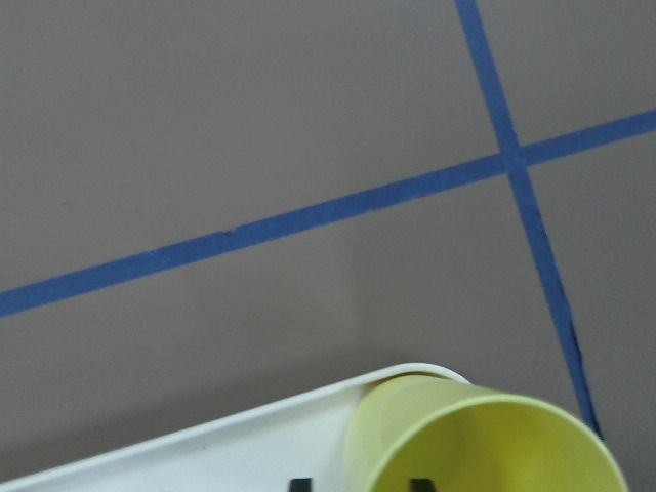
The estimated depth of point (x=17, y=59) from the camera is 20.2 centimeters.
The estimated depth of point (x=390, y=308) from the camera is 21.1 centimeters.
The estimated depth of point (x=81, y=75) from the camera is 20.5 centimeters.
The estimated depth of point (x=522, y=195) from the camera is 22.1 centimeters.
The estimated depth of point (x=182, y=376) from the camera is 20.0 centimeters.
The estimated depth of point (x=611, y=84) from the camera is 22.9 centimeters.
